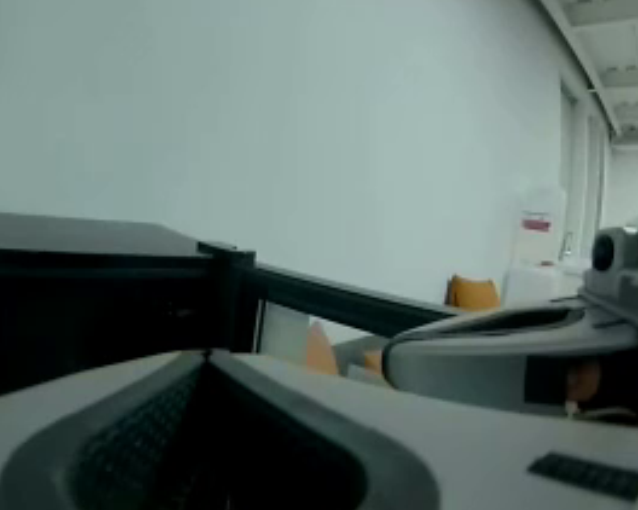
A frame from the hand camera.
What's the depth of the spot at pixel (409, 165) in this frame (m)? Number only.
1.42
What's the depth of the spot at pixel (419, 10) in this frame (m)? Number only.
1.35
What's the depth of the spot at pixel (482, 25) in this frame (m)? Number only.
1.78
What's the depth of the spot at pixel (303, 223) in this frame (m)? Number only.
1.08
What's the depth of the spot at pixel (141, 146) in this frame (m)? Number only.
0.70
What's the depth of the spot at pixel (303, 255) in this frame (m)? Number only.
1.11
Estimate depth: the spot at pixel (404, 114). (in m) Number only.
1.35
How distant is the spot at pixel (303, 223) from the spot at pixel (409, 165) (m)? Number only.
0.57
